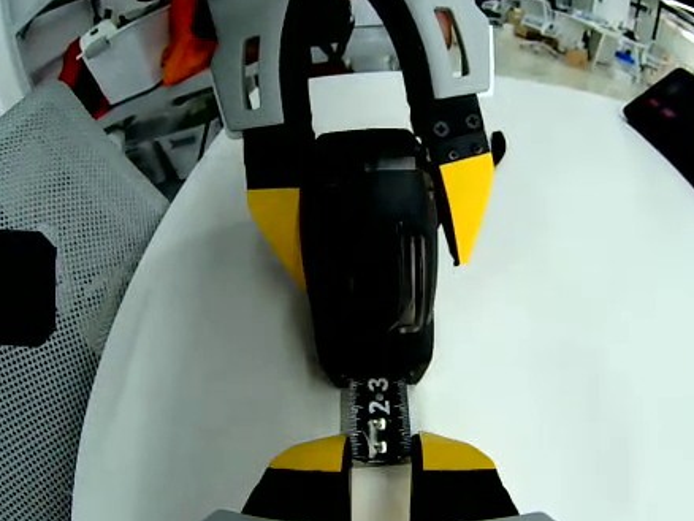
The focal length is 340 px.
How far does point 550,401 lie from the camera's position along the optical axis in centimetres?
12.4

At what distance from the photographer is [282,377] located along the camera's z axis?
153 mm

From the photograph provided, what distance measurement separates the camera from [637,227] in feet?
0.60

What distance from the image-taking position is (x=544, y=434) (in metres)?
0.12

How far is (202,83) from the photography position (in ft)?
3.10

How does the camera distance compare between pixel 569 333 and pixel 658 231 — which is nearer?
pixel 569 333

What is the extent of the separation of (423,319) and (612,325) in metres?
0.12

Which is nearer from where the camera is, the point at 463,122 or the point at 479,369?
the point at 463,122

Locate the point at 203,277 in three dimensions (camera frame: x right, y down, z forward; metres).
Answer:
(-0.092, 0.011, 0.201)

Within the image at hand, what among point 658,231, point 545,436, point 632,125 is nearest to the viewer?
point 545,436

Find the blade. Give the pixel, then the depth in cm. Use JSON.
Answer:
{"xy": [381, 425], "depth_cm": 11.6}

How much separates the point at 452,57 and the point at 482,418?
0.15 meters

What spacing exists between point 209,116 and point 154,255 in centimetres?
114.4

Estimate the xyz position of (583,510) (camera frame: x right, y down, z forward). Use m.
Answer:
(0.098, 0.108, 0.086)

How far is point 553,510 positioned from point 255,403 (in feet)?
0.47

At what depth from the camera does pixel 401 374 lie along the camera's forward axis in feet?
0.42

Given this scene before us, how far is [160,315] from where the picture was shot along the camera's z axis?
7.29 inches

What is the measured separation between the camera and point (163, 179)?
1300 mm
